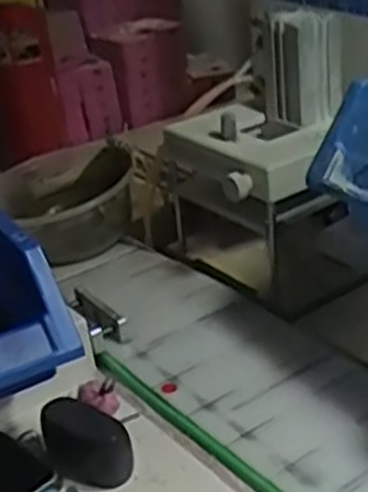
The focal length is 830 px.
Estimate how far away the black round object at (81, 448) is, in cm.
47.8
